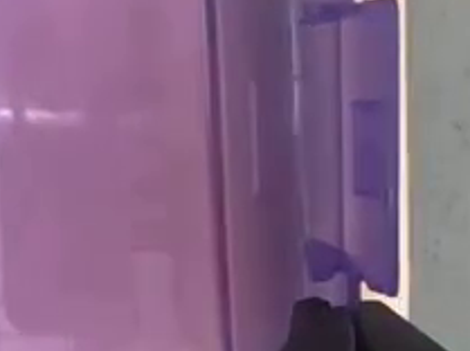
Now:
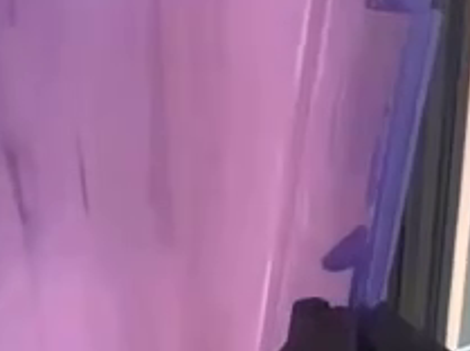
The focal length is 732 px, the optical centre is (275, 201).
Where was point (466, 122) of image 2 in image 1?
out of view
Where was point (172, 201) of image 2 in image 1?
out of view
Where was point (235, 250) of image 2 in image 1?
out of view
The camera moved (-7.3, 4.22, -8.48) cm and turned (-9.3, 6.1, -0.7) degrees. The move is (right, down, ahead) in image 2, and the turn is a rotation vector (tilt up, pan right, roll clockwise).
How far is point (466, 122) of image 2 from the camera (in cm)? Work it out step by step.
Match in image 1: out of view, so can't triangulate
Depth by eye: about 29.4 cm
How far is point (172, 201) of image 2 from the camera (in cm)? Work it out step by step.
Match in image 1: out of view, so can't triangulate
Depth by eye: about 25.9 cm
